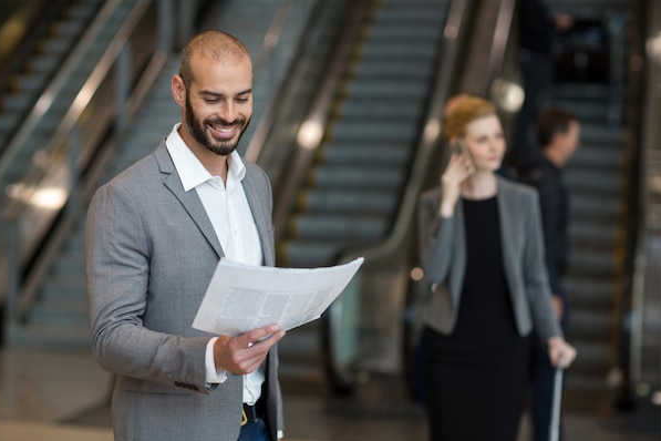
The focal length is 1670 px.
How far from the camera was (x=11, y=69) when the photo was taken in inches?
774

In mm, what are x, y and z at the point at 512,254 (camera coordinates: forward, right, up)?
(5911, 641, -119)

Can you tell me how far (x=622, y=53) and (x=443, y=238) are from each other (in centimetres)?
1400

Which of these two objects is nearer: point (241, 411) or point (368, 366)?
point (241, 411)

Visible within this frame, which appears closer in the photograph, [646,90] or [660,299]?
[660,299]

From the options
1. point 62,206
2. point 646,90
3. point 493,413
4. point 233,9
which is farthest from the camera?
point 233,9

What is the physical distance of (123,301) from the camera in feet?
10.3

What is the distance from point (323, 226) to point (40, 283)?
2675 mm

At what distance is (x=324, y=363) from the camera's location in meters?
10.9

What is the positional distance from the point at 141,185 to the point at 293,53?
1371 cm

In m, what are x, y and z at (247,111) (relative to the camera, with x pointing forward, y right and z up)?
(3.34, -0.17, 0.22)

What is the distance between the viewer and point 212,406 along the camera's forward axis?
3372mm

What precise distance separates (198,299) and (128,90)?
15076mm

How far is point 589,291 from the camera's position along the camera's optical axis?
43.2 ft

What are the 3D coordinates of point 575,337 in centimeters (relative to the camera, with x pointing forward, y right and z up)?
(1260, 184, -88)

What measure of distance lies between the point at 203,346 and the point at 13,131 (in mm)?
15522

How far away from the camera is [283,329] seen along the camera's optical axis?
3167 mm

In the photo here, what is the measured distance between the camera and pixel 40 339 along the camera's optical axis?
14.5 meters

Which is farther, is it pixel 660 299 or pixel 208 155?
pixel 660 299

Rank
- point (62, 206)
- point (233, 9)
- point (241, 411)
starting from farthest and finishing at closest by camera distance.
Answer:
point (233, 9)
point (62, 206)
point (241, 411)

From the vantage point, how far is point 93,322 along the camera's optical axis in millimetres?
3154

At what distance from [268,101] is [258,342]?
14.0m

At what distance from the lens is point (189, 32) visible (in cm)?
2013
